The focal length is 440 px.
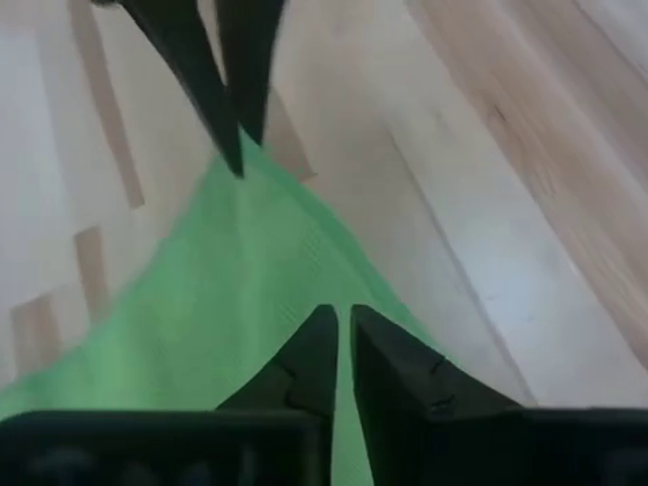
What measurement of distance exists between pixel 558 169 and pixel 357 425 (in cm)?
15.0

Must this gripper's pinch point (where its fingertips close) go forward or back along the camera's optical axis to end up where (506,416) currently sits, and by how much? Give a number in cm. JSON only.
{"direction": "back", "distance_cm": 6.8}

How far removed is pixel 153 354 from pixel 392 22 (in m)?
0.22

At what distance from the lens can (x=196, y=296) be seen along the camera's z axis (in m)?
0.20

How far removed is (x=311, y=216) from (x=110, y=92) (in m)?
0.16

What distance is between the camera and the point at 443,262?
20.3 centimetres

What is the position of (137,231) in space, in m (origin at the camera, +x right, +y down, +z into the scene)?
(-0.100, -0.006, 0.227)

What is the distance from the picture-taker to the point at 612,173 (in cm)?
20.8

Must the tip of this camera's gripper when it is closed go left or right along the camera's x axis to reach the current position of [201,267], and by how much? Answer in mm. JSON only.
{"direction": "left", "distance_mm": 64}

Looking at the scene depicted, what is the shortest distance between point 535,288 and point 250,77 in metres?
0.15

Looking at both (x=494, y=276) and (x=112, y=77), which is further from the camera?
(x=112, y=77)

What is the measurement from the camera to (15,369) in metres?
0.21

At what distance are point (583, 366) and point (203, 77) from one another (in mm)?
183

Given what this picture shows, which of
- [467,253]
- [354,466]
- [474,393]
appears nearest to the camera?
[474,393]

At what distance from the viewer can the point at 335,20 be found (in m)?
0.26

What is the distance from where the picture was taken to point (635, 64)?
22.5 cm

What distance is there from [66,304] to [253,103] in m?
0.15

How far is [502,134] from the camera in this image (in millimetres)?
221

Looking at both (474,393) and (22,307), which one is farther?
(22,307)

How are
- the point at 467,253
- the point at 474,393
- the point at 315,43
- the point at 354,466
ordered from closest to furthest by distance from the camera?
the point at 474,393
the point at 354,466
the point at 467,253
the point at 315,43

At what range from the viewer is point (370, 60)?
0.24 m

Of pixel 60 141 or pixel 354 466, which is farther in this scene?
pixel 60 141

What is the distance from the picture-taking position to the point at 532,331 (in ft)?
0.62

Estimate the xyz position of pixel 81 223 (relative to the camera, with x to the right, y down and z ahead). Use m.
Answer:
(-0.134, -0.011, 0.233)

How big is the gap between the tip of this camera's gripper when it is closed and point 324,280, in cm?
9.2

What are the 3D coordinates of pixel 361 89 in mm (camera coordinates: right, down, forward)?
(20, -83, 239)

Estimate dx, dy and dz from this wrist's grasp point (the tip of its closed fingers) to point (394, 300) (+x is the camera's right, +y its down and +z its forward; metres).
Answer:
(0.027, 0.007, 0.090)
